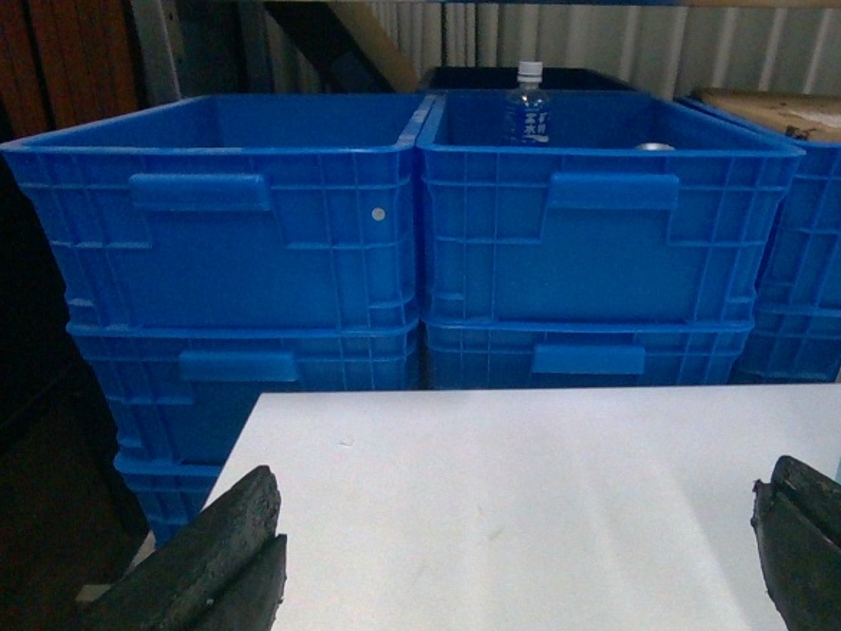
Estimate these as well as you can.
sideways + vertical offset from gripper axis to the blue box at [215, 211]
Left: 8.1 inches, down: 2.5 inches
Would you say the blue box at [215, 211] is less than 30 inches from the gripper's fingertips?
Yes
